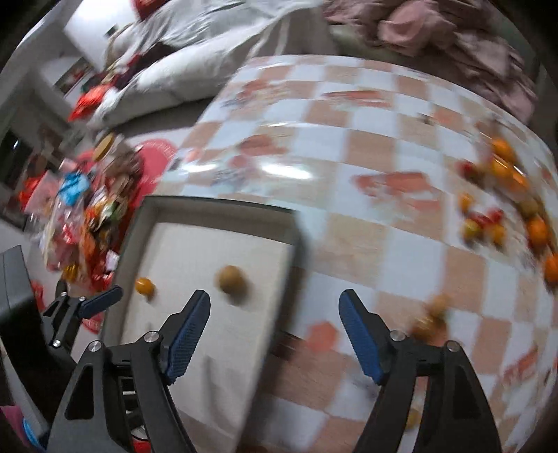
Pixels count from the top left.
Query: How much distance separates the camera from the surface at (314, 116)?
[1] 952 mm
[2] 1808 mm
[3] 501 mm
[4] 264 mm
Result: [4] 264 mm
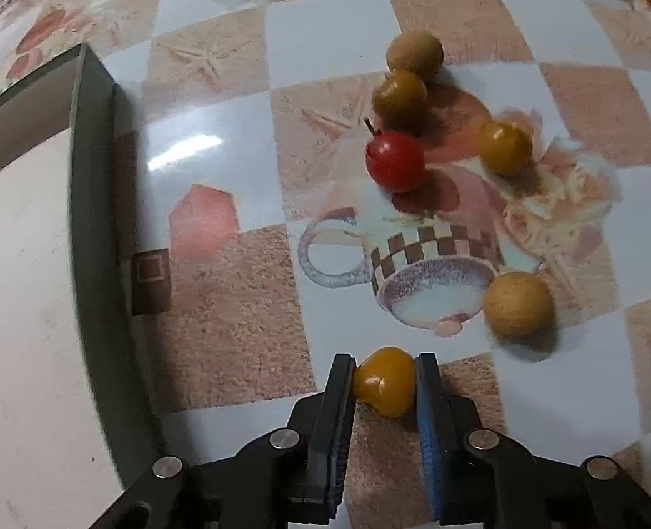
Query: How much distance separates the camera from the surface at (627, 121)?
[1] 247 mm
[2] 143 mm
Result: [2] 143 mm
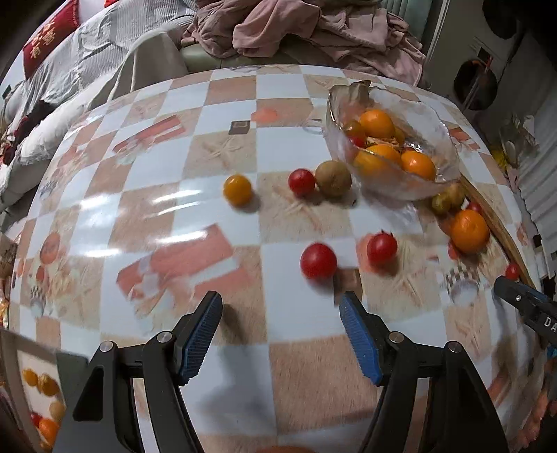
Query: How much distance separates the camera from the surface at (324, 382)?
[1] 55 mm
[2] 15 mm
[3] 106 mm
[4] 29 mm
Result: [3] 106 mm
